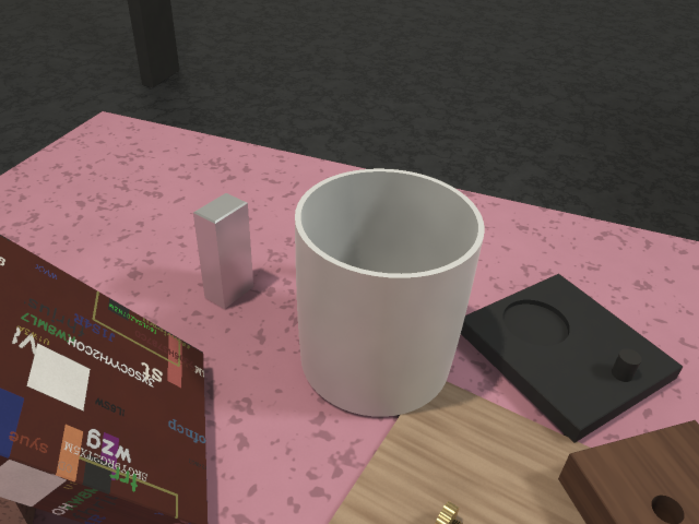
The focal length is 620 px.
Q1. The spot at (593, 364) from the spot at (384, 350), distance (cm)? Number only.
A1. 12.4

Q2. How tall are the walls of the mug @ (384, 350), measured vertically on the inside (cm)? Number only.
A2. 8.8

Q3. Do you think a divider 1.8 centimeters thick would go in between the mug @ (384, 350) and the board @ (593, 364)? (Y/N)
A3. N

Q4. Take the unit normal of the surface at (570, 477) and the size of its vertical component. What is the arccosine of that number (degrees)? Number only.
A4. 90

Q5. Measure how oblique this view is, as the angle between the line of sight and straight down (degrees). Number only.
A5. 51

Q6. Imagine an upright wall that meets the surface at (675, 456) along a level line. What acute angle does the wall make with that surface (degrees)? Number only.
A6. 90

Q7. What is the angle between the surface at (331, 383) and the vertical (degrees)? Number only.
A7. 3

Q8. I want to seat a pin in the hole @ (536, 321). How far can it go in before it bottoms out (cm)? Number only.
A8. 0.3

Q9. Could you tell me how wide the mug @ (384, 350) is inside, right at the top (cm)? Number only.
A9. 7.9

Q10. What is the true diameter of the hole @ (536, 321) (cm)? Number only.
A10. 3.7

